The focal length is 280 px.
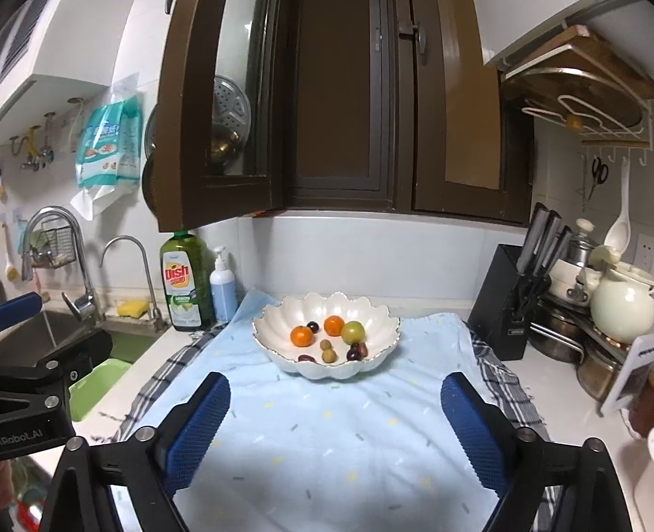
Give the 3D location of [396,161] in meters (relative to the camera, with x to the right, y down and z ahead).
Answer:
(0.169, -0.260, 0.658)

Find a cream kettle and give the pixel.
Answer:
[621,307]

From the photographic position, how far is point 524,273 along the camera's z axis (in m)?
0.430

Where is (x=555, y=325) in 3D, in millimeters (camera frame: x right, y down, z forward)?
(515, 120, 476)

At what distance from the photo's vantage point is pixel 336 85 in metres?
0.670

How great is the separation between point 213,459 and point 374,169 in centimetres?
73.5

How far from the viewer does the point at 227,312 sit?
2.087 ft

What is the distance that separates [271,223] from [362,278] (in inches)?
9.78

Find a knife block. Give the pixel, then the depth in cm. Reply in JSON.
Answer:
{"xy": [508, 302], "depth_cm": 46.7}

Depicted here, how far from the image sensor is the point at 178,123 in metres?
0.321

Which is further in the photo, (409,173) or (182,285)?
(409,173)

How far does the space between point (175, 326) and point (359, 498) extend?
56.0cm

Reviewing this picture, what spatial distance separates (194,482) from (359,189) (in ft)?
2.416

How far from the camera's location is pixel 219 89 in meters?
0.536

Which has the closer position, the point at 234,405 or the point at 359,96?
the point at 234,405

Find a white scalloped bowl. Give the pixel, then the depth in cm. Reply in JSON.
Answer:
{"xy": [276, 314], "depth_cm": 60.0}

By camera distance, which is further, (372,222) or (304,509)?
(372,222)

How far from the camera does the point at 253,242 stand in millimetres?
657

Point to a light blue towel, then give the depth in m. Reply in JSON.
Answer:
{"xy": [332, 436], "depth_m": 0.339}

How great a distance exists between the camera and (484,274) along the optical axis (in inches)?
25.17

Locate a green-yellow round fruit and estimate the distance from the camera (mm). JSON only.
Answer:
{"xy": [353, 331], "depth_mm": 543}

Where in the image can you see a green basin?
(97, 385)

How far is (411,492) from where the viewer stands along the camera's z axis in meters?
0.243
